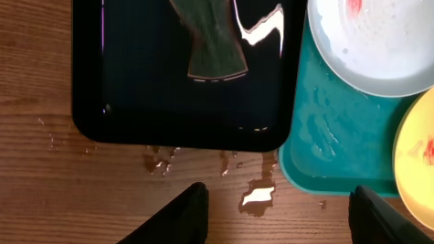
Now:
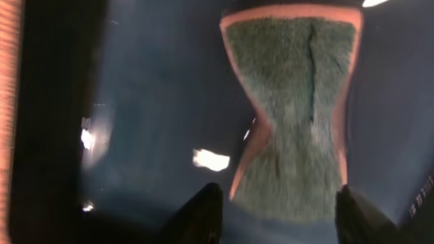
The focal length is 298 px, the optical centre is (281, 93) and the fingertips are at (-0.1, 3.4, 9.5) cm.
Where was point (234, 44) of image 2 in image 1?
out of view
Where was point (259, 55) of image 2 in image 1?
out of view
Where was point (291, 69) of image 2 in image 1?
out of view
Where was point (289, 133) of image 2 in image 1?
[206, 28]
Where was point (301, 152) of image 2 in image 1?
[214, 38]
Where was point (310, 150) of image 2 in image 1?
[218, 38]
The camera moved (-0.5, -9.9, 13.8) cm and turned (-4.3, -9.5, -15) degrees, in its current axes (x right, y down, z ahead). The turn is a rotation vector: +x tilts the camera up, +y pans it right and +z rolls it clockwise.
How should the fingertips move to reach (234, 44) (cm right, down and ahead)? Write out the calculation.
In image 1: out of view, so can't triangulate
Depth ≈ 10.9 cm
Right of the camera = (x - centre x) × depth / focal length = (234 - 281) × 10.9 / 298 = -1.7 cm
Down from the camera = (y - centre y) × depth / focal length = (44 - 93) × 10.9 / 298 = -1.8 cm
From the fingertips = (right, down, depth) - fingertips = (-1.7, -1.8, 10.9) - (-0.1, 3.4, 9.5) = (-1.6, -5.2, 1.4) cm
Between the fingers? no
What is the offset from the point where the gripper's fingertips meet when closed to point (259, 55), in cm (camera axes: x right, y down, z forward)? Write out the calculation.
In image 1: out of view, so can't triangulate
Depth ≈ 10.8 cm
Right of the camera = (x - centre x) × depth / focal length = (259 - 281) × 10.8 / 298 = -0.8 cm
Down from the camera = (y - centre y) × depth / focal length = (55 - 93) × 10.8 / 298 = -1.4 cm
From the fingertips = (right, down, depth) - fingertips = (-0.8, -1.4, 10.8) - (-0.1, 3.4, 9.5) = (-0.7, -4.8, 1.3) cm
Between the fingers? no
